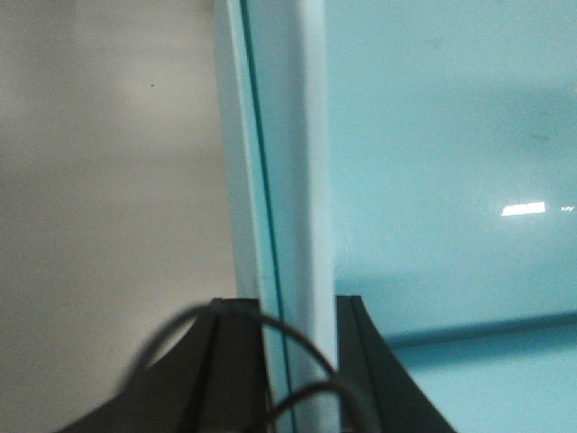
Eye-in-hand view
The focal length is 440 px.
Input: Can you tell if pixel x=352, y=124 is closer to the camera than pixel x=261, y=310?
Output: No
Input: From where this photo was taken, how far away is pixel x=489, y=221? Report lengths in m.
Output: 0.186
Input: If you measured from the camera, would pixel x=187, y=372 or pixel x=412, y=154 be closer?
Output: pixel x=187, y=372
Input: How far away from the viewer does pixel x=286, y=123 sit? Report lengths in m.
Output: 0.077
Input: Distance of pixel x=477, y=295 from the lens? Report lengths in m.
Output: 0.186
